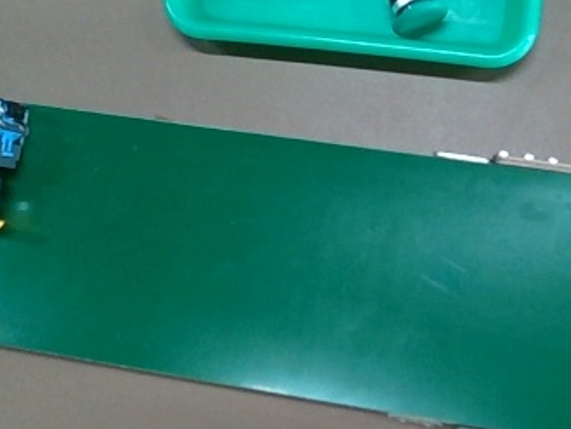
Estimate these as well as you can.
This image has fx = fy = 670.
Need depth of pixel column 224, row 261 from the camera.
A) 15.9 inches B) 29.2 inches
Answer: A
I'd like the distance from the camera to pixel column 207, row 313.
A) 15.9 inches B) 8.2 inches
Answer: A
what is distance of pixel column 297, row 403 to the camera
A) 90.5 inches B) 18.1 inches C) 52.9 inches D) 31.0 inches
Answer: B
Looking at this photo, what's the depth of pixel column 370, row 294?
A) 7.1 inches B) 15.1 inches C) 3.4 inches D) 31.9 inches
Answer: B
